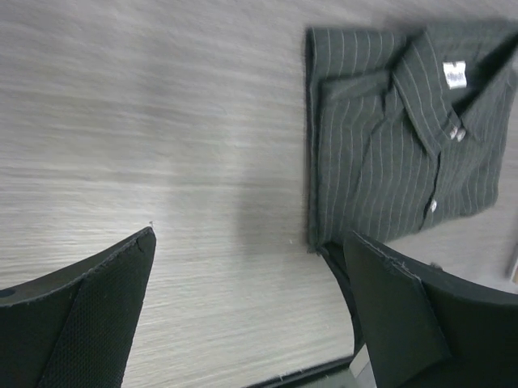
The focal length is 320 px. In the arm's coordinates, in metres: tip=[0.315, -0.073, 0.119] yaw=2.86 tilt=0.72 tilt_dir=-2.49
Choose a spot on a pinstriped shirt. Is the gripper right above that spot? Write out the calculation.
Pinstriped shirt: at (409, 111)
Where the gripper would land: (186, 180)
Gap right in the image ≈ 0.197 m
Gap up in the image ≈ 0.049 m
Image right, in the arm's axes = (cos(yaw), sin(yaw)) = (cos(2.86), sin(2.86)) = (-0.961, 0.278)
Image up, in the arm's axes = (-sin(yaw), cos(yaw)) = (-0.278, -0.961)
Move = gap right × image right + gap up × image up = 0.197 × (-0.961, 0.278) + 0.049 × (-0.278, -0.961) = (-0.203, 0.008) m
New position = tip + move = (0.315, -0.073) + (-0.203, 0.008) = (0.112, -0.065) m
Length of the move = √((-0.203)² + 0.008²) = 0.203 m
Lined up (within 0.02 m)? 0.203 ≥ 0.02, so no
